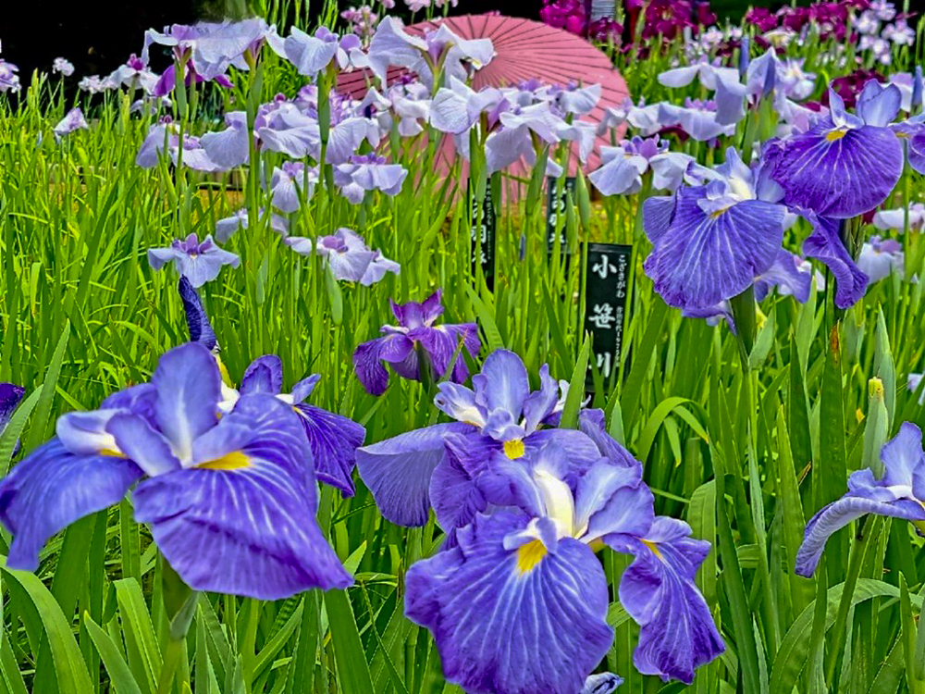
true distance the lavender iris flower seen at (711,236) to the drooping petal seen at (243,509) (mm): 435
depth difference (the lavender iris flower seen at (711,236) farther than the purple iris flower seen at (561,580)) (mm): 275
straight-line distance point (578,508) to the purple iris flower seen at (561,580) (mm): 56
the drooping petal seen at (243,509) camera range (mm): 682
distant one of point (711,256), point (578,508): point (711,256)
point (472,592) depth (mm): 733
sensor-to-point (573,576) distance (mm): 734
